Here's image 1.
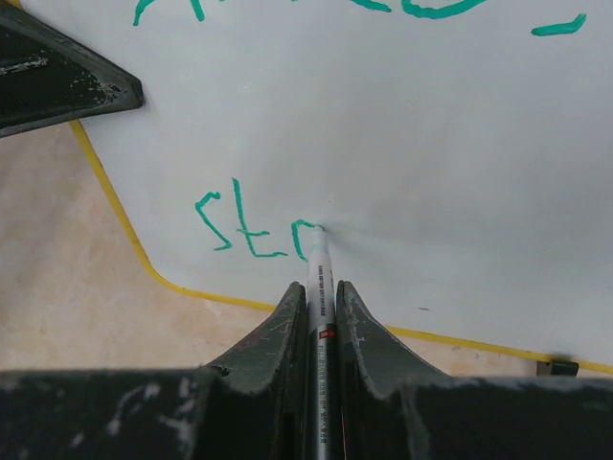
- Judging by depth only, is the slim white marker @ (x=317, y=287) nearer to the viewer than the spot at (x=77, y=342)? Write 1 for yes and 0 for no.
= 1
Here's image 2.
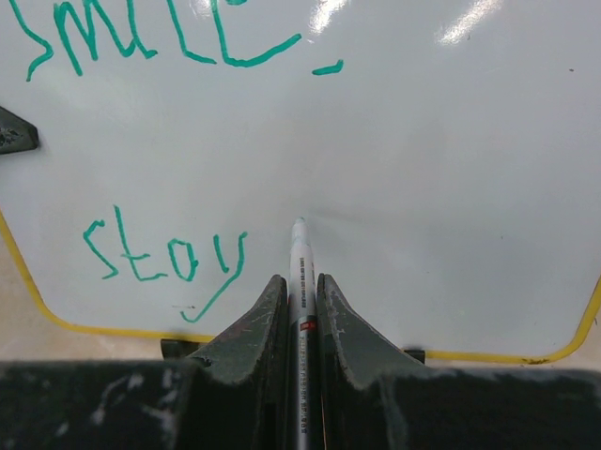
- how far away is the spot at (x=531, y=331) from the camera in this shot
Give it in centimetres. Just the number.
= 23
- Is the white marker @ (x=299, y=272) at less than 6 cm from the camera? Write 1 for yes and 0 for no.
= 0
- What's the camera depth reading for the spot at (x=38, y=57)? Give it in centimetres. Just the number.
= 19
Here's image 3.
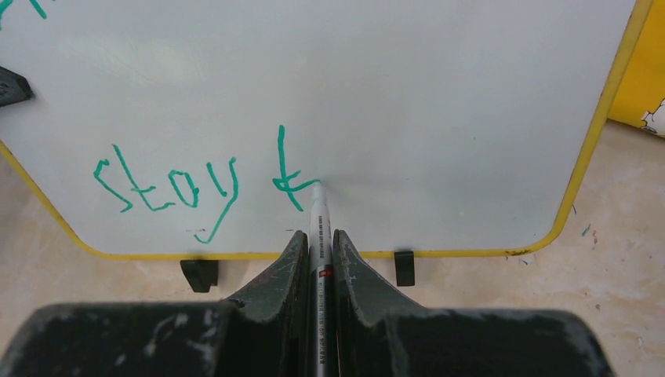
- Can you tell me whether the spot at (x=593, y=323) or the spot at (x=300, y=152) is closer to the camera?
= spot at (x=300, y=152)
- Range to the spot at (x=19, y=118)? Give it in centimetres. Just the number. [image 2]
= 21
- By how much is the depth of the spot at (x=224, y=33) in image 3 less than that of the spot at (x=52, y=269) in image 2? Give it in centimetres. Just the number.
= 10
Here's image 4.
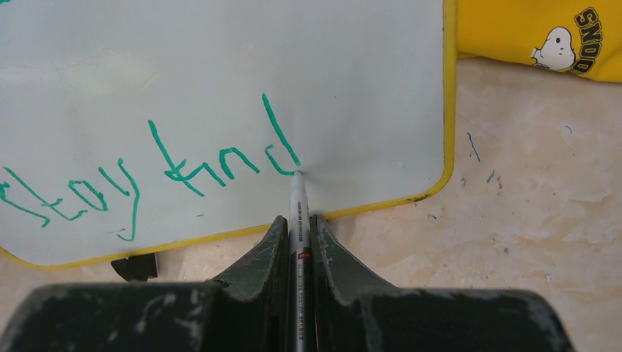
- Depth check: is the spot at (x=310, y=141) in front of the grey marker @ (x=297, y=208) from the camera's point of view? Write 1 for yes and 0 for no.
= 0
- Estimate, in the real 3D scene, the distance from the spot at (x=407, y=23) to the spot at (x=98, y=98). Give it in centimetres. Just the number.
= 16
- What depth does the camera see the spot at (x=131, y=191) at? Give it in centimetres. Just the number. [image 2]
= 22
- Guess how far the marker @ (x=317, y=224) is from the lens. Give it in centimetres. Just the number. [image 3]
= 14
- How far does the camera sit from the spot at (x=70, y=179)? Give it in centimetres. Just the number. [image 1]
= 36
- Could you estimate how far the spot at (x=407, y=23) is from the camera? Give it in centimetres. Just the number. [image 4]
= 14
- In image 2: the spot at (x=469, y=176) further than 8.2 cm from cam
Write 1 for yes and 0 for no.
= 1
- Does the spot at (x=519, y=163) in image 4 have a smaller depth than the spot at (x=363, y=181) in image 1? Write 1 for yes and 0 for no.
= 0
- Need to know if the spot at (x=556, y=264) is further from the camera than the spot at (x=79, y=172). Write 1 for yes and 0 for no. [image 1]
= 0
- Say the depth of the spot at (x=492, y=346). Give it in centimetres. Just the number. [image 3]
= 3
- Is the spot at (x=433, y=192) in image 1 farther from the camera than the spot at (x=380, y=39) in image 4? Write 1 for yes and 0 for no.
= 1
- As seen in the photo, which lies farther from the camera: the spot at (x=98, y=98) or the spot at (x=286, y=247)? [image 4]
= spot at (x=98, y=98)
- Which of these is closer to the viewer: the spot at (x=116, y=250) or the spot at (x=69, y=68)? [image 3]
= spot at (x=69, y=68)
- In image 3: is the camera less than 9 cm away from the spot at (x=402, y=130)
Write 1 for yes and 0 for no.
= 0
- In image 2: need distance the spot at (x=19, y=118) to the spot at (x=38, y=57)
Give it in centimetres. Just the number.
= 3
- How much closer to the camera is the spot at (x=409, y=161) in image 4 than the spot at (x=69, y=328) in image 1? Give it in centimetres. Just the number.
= 14
